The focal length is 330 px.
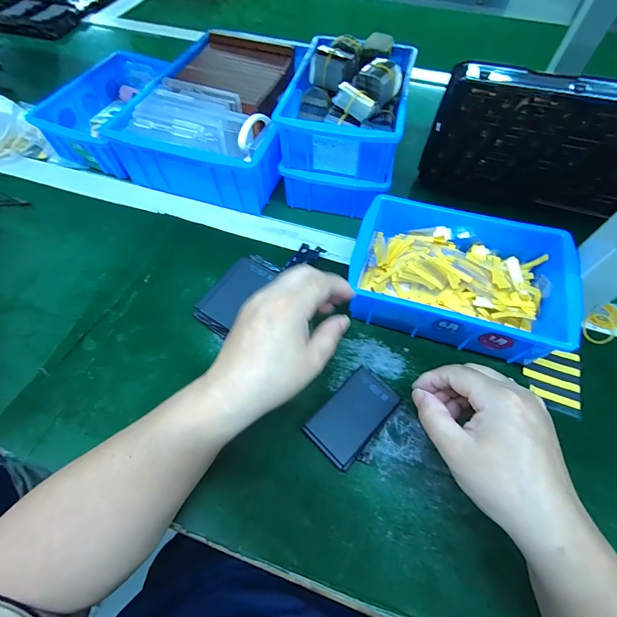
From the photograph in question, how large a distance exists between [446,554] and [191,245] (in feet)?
1.312

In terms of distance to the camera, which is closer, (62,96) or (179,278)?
(179,278)

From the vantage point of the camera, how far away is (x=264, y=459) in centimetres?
29.3

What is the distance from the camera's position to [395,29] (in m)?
0.749

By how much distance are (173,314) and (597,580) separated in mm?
372

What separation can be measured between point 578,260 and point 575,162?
0.101 metres

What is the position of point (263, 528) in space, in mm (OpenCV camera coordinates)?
(-36, 175, 265)

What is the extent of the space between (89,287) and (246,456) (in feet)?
0.861

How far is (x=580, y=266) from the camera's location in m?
0.309

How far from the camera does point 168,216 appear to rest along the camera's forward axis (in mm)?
435

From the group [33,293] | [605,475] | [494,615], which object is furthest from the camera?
[33,293]

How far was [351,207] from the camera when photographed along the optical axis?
42.0 cm

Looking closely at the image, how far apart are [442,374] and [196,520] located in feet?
0.743

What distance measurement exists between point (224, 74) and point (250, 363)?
2.053ft

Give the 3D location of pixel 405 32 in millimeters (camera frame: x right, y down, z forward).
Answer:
(218, -619, 744)

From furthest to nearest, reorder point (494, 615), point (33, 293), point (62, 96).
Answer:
point (62, 96) → point (33, 293) → point (494, 615)

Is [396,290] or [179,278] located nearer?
[396,290]

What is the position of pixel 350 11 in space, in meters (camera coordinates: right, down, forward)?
(0.096, -0.677, 0.757)

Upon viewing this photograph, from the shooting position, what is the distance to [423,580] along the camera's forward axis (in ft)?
0.811

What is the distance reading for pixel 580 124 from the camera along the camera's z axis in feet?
0.873

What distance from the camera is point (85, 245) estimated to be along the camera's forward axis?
0.409 m

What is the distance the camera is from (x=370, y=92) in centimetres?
36.9

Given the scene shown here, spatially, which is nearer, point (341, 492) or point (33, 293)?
point (341, 492)
